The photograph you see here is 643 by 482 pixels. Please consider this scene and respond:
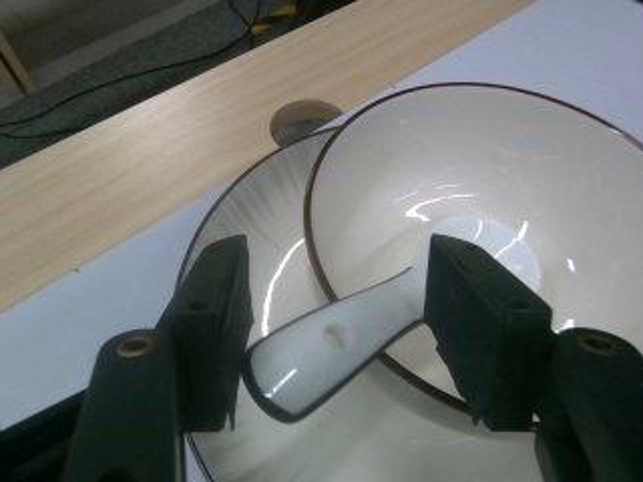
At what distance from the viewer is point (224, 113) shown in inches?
10.60

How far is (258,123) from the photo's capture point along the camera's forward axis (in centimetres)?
26.8

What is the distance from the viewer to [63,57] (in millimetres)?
1276

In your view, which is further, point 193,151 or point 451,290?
point 193,151

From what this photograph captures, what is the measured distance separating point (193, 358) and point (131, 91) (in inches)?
52.91

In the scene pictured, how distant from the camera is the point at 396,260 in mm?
193

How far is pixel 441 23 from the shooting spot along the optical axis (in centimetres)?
32.9

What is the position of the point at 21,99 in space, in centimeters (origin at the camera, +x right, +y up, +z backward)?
(-85.1, 40.2, -117.7)

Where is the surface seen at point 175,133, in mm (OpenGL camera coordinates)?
(-88, 65, -258)

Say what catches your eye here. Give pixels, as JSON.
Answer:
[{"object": "white spoon", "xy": [322, 348]}]

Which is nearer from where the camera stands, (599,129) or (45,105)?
(599,129)

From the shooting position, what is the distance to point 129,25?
137.3 cm

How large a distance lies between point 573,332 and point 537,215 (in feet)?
0.335

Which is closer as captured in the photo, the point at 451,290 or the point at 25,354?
the point at 451,290

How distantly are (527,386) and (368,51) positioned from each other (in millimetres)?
281

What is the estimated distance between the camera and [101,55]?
129.2 cm

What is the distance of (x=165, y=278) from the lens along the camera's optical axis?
185mm

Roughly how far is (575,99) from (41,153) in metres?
0.313
